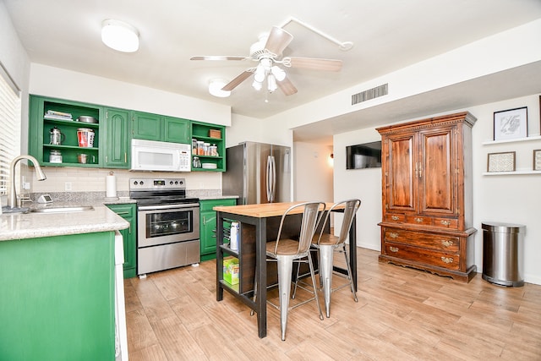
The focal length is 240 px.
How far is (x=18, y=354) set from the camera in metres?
1.05

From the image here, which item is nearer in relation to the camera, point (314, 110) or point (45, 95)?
point (45, 95)

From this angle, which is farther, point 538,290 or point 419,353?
point 538,290

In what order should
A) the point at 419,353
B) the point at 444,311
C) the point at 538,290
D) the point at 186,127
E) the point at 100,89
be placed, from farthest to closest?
the point at 186,127 → the point at 100,89 → the point at 538,290 → the point at 444,311 → the point at 419,353

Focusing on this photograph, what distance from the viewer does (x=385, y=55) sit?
105 inches

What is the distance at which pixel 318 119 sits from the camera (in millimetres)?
3996

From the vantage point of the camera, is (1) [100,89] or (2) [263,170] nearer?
(1) [100,89]

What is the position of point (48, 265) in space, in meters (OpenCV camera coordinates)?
(-1.00, 0.38, 1.10)

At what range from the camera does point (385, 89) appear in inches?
123

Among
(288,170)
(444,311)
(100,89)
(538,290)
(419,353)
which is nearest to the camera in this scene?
(419,353)

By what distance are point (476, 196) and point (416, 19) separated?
8.20 ft

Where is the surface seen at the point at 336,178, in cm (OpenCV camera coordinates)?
(137, -3, 505)

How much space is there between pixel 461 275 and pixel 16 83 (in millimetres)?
5113

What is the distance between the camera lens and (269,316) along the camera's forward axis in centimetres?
216

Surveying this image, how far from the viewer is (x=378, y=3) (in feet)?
6.38

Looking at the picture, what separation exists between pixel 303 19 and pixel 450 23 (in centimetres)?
129

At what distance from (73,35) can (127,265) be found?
2.57m

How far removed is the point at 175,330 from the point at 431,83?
3.51m

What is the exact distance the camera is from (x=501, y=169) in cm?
304

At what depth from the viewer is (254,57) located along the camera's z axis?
7.02ft

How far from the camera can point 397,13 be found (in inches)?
80.3

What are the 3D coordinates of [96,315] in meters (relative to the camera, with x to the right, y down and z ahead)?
(-0.85, 0.66, 1.20)

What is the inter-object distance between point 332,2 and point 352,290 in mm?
2538
